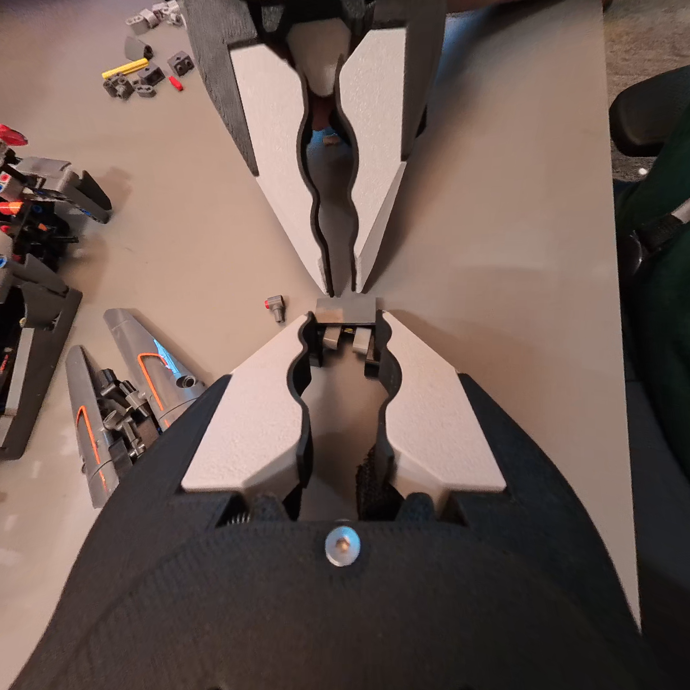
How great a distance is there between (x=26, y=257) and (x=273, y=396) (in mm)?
182

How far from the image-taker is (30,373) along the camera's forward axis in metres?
0.162

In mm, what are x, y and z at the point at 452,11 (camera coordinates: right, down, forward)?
(79, -244, 212)

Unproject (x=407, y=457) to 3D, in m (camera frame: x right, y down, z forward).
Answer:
(0.015, 0.026, 0.068)

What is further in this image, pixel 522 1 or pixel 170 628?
pixel 522 1

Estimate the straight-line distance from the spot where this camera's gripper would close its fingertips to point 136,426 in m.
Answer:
0.116

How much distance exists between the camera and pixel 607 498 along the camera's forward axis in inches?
5.07

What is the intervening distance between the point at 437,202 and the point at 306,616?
200mm

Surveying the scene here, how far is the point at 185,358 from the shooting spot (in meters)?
0.168

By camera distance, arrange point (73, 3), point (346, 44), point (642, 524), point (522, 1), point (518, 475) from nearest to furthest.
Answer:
1. point (518, 475)
2. point (346, 44)
3. point (642, 524)
4. point (522, 1)
5. point (73, 3)

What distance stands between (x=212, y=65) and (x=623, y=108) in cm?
34.2

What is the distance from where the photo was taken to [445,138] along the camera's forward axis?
0.194 m

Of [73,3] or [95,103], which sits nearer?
[95,103]

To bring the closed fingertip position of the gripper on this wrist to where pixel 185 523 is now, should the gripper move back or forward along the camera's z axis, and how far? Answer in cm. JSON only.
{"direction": "back", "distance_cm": 9.6}

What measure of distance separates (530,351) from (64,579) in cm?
25.8

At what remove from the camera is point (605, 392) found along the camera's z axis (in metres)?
0.141

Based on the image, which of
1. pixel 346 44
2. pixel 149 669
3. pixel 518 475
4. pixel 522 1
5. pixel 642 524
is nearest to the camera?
pixel 149 669

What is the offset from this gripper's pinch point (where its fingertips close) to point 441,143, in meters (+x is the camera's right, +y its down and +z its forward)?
(0.065, -0.119, 0.042)

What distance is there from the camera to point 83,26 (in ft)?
0.891

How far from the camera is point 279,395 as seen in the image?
85mm

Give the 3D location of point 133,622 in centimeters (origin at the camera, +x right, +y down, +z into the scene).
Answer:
(-3.0, 3.9, 4.1)

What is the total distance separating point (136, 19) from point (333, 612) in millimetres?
426

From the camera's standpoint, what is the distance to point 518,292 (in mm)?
160

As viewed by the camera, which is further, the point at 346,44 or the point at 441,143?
the point at 441,143

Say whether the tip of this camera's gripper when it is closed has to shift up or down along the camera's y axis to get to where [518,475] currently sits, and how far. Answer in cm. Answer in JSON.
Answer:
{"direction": "down", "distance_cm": 4.4}

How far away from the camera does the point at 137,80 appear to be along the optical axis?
0.237 meters

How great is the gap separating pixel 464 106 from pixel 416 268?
0.130 metres
